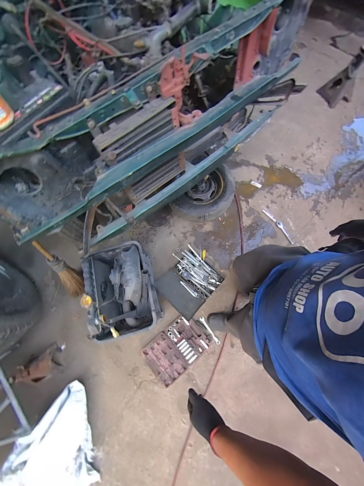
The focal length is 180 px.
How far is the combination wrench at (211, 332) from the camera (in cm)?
123.1
